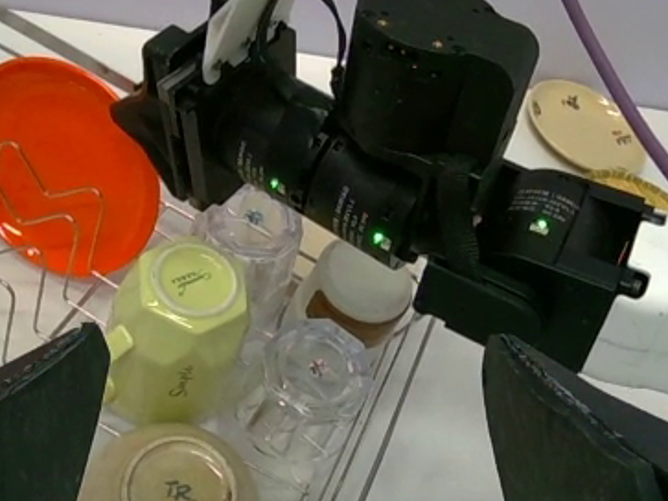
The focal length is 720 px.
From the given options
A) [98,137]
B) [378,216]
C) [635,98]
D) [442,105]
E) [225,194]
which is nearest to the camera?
[442,105]

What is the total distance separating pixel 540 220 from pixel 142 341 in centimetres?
21.5

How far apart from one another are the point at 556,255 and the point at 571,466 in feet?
0.66

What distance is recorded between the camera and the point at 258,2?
0.31 metres

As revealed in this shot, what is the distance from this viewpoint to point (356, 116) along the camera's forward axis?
0.960ft

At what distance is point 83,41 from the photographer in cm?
67.4

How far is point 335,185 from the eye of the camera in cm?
32.0

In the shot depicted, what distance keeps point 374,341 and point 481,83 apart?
0.763ft

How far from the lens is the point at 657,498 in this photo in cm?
7.4

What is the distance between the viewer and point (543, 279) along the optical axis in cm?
28.9

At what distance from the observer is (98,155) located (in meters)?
0.47

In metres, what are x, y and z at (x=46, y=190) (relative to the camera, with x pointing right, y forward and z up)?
(-0.196, 0.488, 0.041)

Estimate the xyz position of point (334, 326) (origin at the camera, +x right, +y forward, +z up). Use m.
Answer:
(0.000, 0.429, -0.045)

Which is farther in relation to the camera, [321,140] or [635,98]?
[635,98]

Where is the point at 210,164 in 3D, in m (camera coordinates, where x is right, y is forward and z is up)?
(-0.062, 0.362, 0.043)

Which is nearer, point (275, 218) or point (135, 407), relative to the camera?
point (135, 407)

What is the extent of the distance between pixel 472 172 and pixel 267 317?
25.2 centimetres

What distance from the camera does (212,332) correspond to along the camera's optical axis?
381mm

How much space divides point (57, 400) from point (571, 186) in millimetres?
252

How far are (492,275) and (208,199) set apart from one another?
0.527 feet

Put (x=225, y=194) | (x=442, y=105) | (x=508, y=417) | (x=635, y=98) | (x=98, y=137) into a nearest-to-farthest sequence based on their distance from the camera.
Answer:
1. (x=508, y=417)
2. (x=442, y=105)
3. (x=225, y=194)
4. (x=98, y=137)
5. (x=635, y=98)

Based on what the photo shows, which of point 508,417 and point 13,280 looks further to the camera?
point 13,280

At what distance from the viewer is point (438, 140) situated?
0.941ft
